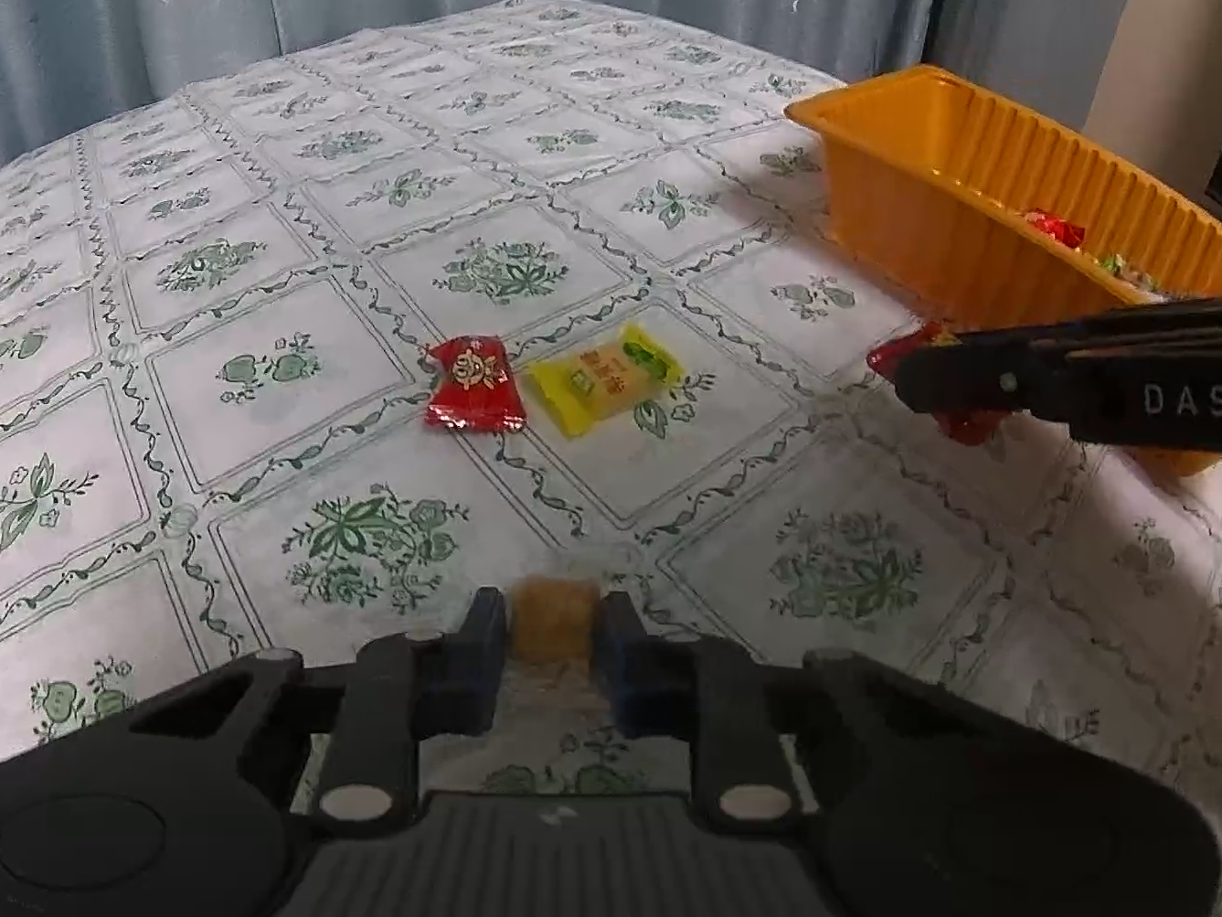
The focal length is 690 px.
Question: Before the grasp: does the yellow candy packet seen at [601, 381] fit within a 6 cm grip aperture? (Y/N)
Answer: Y.

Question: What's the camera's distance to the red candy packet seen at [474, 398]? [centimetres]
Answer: 21.7 cm.

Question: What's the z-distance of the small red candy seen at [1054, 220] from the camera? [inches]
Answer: 11.1 in.

